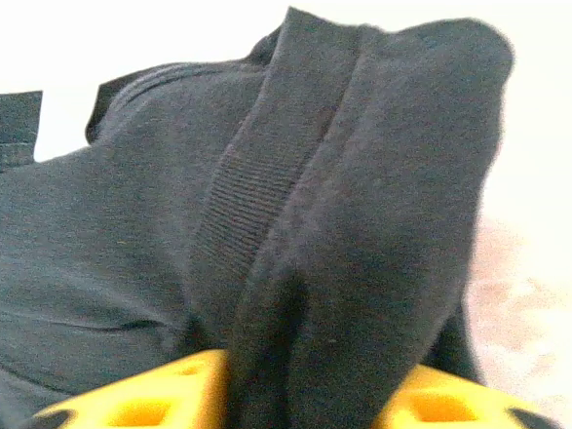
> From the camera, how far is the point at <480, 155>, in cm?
8.2 cm
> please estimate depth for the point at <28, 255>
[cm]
14.1 cm
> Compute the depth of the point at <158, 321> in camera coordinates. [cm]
12.9 cm
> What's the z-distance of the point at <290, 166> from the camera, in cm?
9.2 cm
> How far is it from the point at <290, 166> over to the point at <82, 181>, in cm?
8.6 cm
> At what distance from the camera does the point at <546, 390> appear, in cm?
10.8 cm
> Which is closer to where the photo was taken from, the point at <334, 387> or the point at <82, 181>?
the point at <334, 387>
